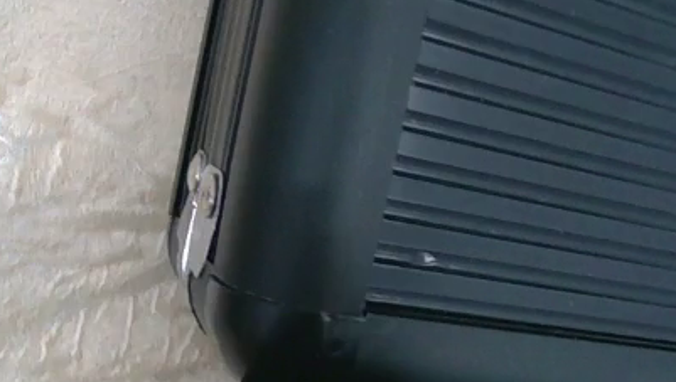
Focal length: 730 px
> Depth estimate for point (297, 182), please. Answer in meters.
It's roughly 0.079 m from the lens.
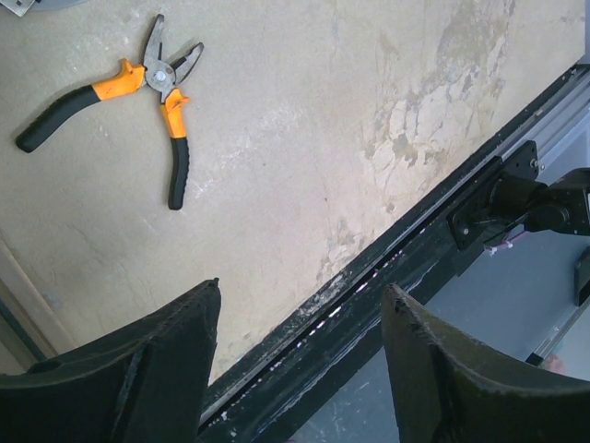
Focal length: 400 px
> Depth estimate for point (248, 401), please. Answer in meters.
It's roughly 0.448 m from the lens.
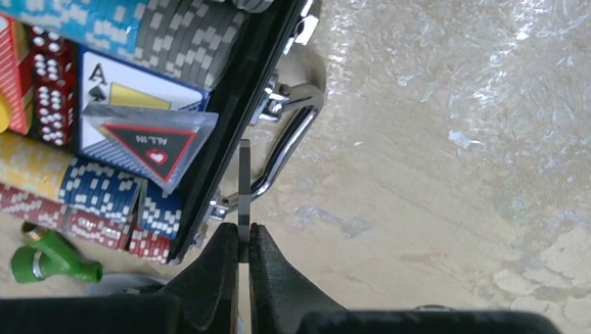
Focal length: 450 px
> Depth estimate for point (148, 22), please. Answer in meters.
It's roughly 0.163 m from the lens.
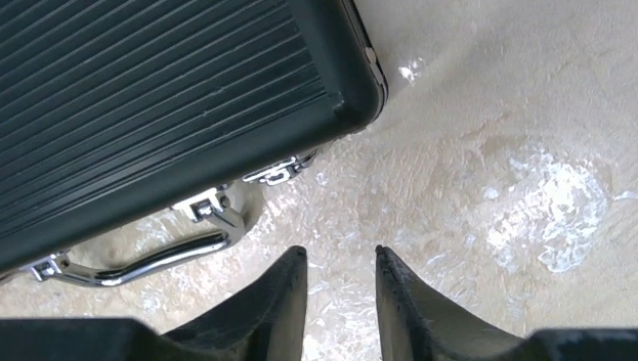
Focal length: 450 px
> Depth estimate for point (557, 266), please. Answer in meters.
It's roughly 0.205 m from the lens.
